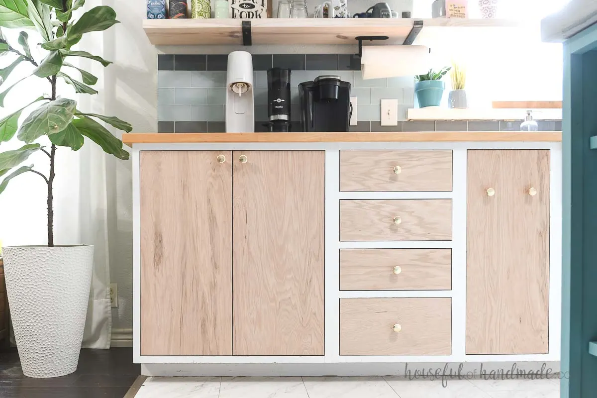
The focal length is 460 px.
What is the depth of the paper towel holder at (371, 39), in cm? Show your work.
Opposite edges: (358, 56), (388, 36)
Physical span ~ 17.0 cm
Apparent span = sqrt((388 - 358)**2 + (56 - 36)**2) = 36 px
Distance from the camera = focal length * physical span / apparent span = 460 * 17.0 / 36 = 217.2 cm
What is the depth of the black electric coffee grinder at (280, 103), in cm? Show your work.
Opposite edges: (279, 67), (279, 132)
Physical span ~ 29.0 cm
Apparent span = 132 - 67 = 65 px
Distance from the camera = focal length * physical span / apparent span = 460 * 29.0 / 65 = 205.2 cm
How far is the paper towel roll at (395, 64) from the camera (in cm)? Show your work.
Opposite edges: (361, 62), (429, 62)
Physical span ~ 32.2 cm
Apparent span = 429 - 361 = 68 px
Distance from the camera = focal length * physical span / apparent span = 460 * 32.2 / 68 = 217.8 cm
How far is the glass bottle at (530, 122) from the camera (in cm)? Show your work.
Opposite edges: (529, 110), (529, 131)
Physical span ~ 10.1 cm
Apparent span = 131 - 110 = 21 px
Distance from the camera = focal length * physical span / apparent span = 460 * 10.1 / 21 = 221.2 cm
